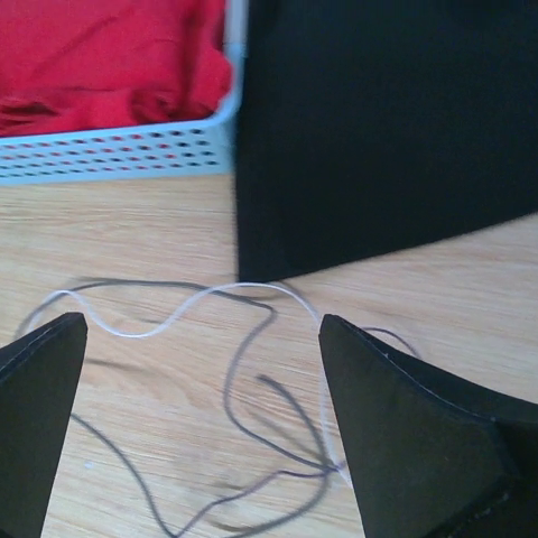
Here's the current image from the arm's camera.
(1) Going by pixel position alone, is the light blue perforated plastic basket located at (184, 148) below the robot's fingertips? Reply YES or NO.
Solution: NO
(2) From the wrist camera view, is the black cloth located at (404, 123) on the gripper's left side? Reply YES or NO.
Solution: NO
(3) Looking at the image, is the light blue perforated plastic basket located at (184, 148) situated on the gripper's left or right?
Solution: left
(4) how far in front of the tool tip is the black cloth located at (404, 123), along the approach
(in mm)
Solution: 201mm
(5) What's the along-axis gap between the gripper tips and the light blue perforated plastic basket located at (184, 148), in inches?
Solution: 7.7in
